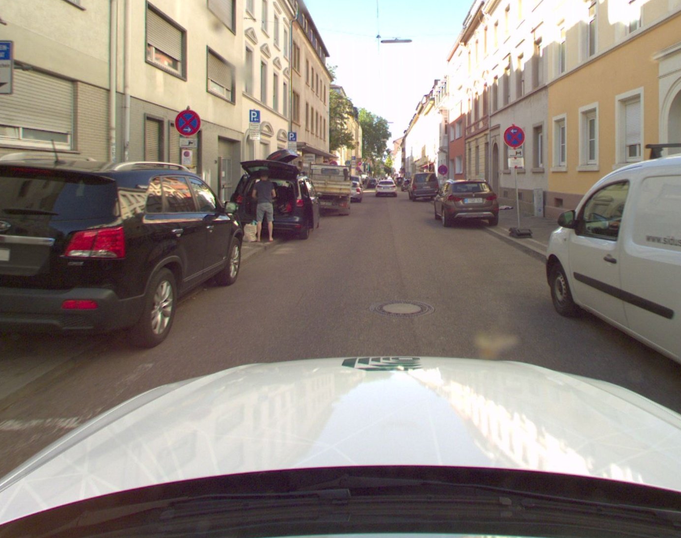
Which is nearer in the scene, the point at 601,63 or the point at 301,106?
the point at 601,63

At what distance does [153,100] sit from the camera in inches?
468

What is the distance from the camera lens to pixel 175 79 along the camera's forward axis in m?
13.0

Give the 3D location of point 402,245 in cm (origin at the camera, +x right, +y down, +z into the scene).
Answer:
(144, -56, 1086)

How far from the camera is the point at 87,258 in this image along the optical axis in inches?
156

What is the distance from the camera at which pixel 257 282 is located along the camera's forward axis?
744 centimetres

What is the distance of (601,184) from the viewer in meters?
4.48

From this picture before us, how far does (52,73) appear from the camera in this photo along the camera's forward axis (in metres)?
8.46

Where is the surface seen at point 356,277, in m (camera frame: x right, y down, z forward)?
(0.27, 0.10, 7.52)

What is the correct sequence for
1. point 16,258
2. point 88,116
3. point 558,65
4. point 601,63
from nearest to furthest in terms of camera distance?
point 16,258, point 88,116, point 601,63, point 558,65

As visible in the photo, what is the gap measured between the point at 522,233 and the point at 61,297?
10713 millimetres

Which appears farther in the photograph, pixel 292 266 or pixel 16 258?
pixel 292 266

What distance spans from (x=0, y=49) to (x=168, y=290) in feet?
15.4

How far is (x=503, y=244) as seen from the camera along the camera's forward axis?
1136 centimetres

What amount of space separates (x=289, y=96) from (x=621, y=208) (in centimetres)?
2721

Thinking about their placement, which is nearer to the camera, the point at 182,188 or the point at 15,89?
the point at 182,188

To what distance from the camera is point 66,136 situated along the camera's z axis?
9.35m

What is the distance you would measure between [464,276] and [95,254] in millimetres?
5281

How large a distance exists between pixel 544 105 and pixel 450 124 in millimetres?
24420

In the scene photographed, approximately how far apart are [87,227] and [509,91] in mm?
22282

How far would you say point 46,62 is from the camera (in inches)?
323

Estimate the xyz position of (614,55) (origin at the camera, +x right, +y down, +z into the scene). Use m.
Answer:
(7.18, -5.44, 11.18)

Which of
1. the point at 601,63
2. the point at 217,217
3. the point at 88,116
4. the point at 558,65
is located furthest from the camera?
the point at 558,65
